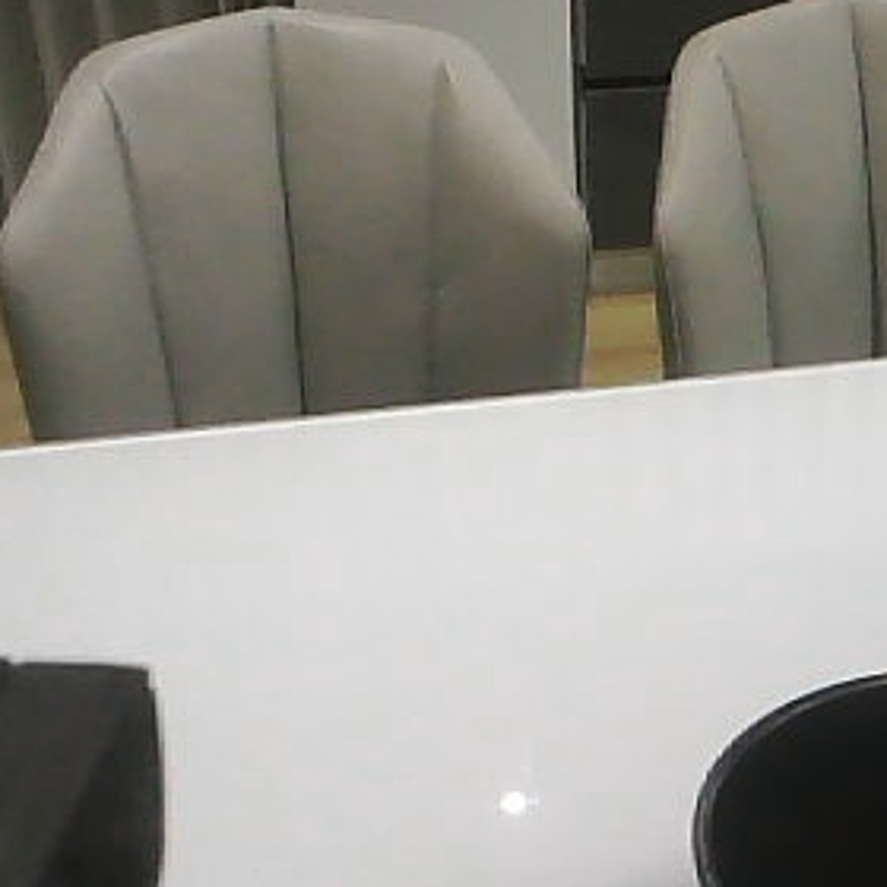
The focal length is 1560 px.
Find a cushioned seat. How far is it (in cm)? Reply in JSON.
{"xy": [283, 210], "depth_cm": 126.6}
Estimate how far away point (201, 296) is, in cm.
123.2
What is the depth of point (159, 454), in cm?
87.9
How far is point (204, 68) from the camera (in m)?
1.225
